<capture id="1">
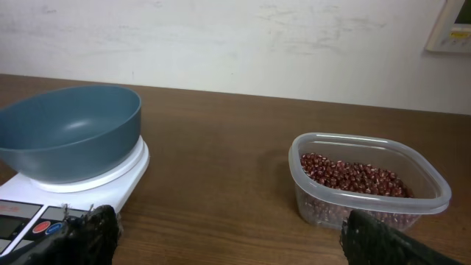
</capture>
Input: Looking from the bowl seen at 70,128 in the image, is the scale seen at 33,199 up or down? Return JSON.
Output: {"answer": "down"}
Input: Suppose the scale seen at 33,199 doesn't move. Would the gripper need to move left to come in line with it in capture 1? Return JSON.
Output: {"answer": true}
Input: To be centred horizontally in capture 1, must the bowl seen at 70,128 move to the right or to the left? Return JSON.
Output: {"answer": "right"}
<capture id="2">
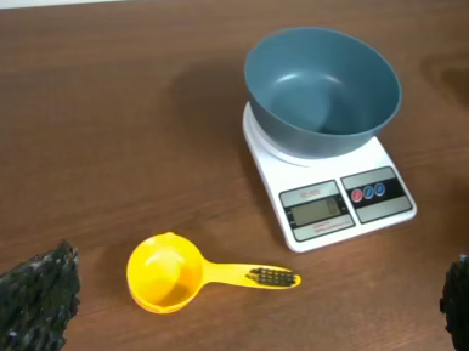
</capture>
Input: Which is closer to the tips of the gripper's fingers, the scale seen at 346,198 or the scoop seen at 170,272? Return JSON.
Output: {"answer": "scoop"}
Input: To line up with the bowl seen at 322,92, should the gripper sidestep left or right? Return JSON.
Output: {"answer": "right"}
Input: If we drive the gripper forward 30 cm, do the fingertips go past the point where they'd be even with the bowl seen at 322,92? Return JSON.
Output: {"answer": false}
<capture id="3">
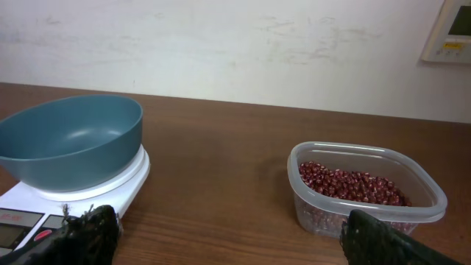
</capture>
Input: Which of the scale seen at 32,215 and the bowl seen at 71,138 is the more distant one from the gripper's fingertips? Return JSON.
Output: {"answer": "bowl"}
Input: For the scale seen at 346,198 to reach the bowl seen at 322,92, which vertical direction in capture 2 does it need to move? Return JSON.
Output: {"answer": "up"}
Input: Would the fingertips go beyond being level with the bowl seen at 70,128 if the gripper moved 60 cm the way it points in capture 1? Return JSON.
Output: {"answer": true}
